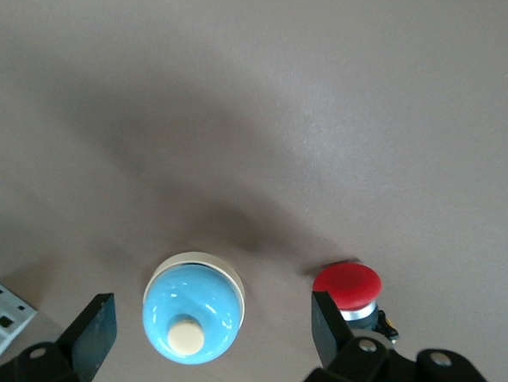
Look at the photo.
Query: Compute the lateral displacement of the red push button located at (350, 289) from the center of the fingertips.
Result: 7.3 cm to the right
